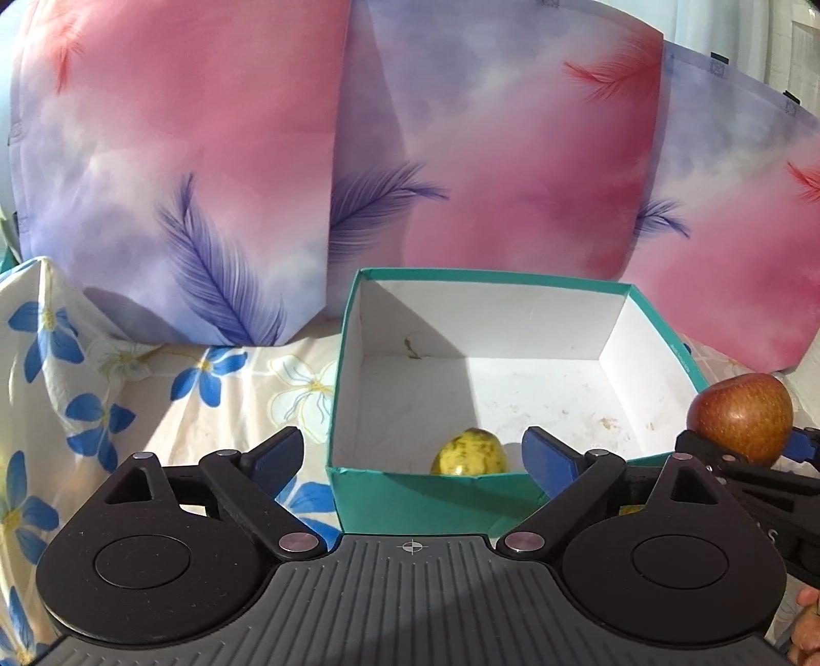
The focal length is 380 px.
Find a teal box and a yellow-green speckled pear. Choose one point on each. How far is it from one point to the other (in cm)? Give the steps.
Teal box: at (445, 352), depth ≈ 41.3 cm
Yellow-green speckled pear: at (474, 452), depth ≈ 26.0 cm
Difference across the image ≈ 6.5 cm
Depth difference = 41.3 - 26.0 = 15.3 cm
Straight-line distance = √(difference across the image² + depth difference²) = √(6.5² + 15.3²) = 16.6 cm
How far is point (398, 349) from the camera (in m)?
0.41
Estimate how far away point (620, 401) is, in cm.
37.1
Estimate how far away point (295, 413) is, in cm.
34.8
